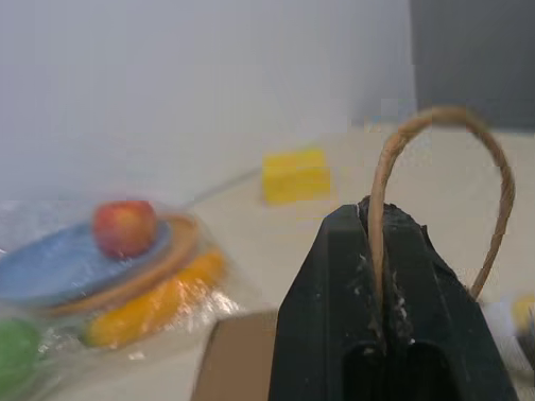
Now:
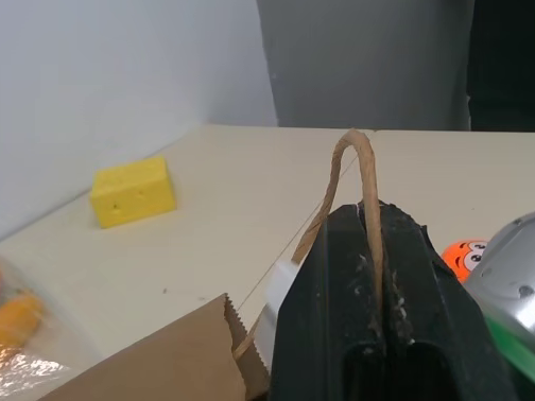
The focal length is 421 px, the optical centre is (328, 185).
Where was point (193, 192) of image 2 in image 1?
[345, 180]
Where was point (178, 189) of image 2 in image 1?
[332, 176]
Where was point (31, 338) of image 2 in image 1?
[221, 281]
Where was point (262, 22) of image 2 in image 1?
[414, 25]
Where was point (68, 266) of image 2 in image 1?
[242, 231]
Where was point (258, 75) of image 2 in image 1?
[406, 76]
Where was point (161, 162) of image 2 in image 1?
[320, 150]
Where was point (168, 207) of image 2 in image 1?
[324, 190]
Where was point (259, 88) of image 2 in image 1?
[406, 88]
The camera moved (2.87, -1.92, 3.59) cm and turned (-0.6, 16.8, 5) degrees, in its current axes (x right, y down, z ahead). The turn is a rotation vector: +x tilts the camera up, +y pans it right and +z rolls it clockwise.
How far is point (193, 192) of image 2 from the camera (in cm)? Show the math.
In image 1: (345, 180)
Lens distortion: small
Without the rotation = (345, 180) rotated by (0.6, -16.8, -5) degrees = (219, 179)
Shift in x = 219 - 193 = 26 px
Pixels from centre = 219 - 328 = -109 px
Depth = (focal length × move right - pixels from centre × move ahead) / shift = (421 × 2.87 - (-109) × 3.59) / 26 = (1208.27 - (-391.31)) / 26 = 1599.58 / 26 = 61.5 cm
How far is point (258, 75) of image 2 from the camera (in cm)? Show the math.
In image 1: (406, 76)
Lens distortion: small
Without the rotation = (406, 76) rotated by (0.6, -16.8, -5) degrees = (272, 71)
Shift in x = 272 - 258 = 14 px
Pixels from centre = 272 - 328 = -56 px
Depth = (focal length × move right - pixels from centre × move ahead) / shift = (421 × 2.87 - (-56) × 3.59) / 14 = (1208.27 - (-201.04)) / 14 = 1409.31 / 14 = 100.7 cm
